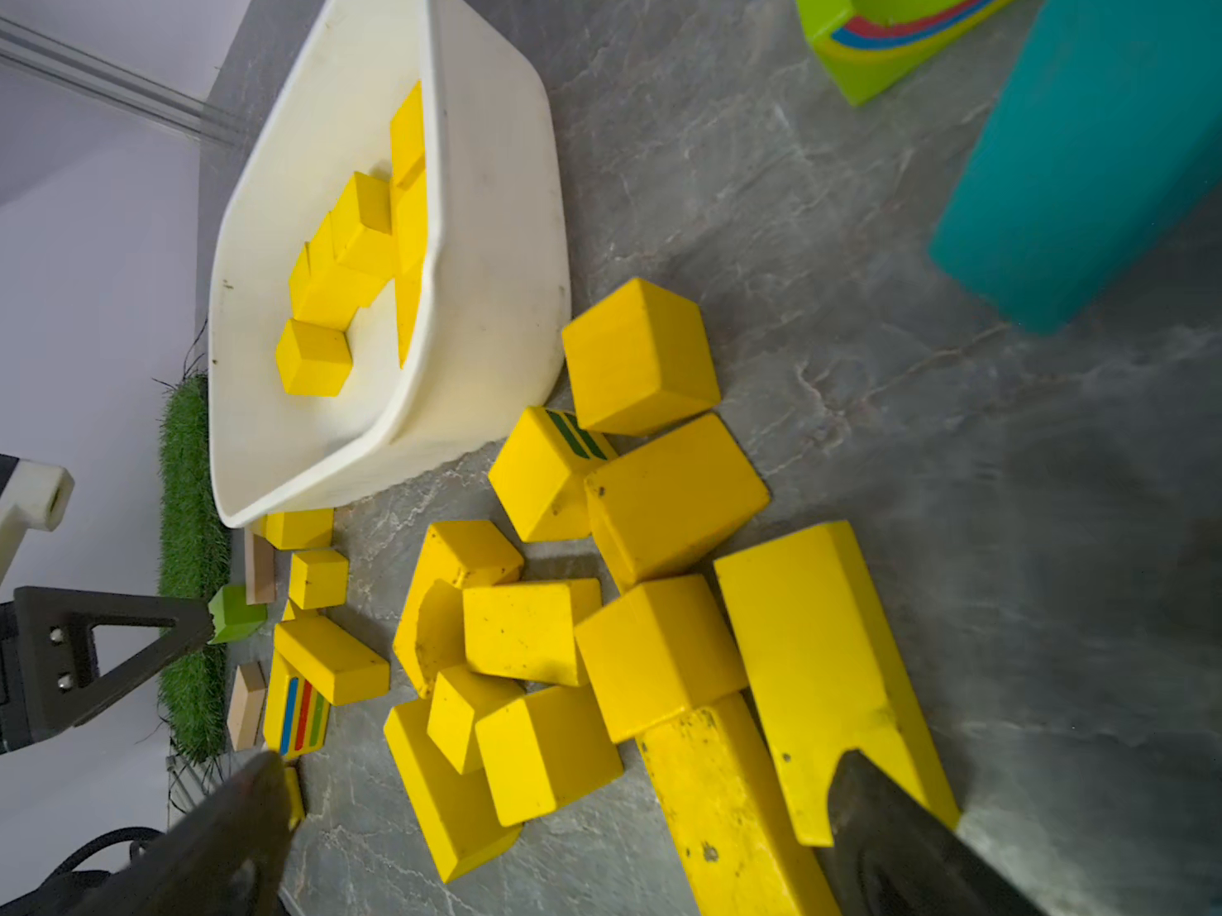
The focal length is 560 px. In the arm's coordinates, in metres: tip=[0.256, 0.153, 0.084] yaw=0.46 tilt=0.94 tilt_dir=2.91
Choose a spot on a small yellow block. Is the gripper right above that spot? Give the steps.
Small yellow block: pixel (640, 362)
Spot straight below the gripper: (725, 711)
Gap right in the image ≈ -0.015 m
Gap up in the image ≈ 0.080 m
Image right, in the arm's axes = (cos(yaw), sin(yaw)) = (cos(0.46), sin(0.46)) = (0.896, 0.444)
Image up, in the arm's axes = (-sin(yaw), cos(yaw)) = (-0.444, 0.896)
Move = gap right × image right + gap up × image up = -0.015 × (0.896, 0.444) + 0.080 × (-0.444, 0.896) = (-0.049, 0.065) m
Target = tip + move = (0.256, 0.153) + (-0.049, 0.065) = (0.207, 0.218) m
Length of the move = √((-0.049)² + 0.065²) = 0.081 m
Lined up (within 0.02 m)? 0.081 ≥ 0.02, so no
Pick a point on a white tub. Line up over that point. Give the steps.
White tub: pixel (298, 451)
Spot straight below the gripper: (725, 711)
Gap right in the image ≈ -0.284 m
Gap up in the image ≈ 0.079 m
Image right, in the arm's axes = (cos(yaw), sin(yaw)) = (cos(0.46), sin(0.46)) = (0.896, 0.444)
Image up, in the arm's axes = (-sin(yaw), cos(yaw)) = (-0.444, 0.896)
Move = gap right × image right + gap up × image up = -0.284 × (0.896, 0.444) + 0.079 × (-0.444, 0.896) = (-0.290, -0.055) m
Target = tip + move = (0.256, 0.153) + (-0.290, -0.055) = (-0.034, 0.098) m
Length of the move = √((-0.290)² + (-0.055)²) = 0.295 m
Lined up before moving (within 0.02 m)? 0.295 ≥ 0.02, so no
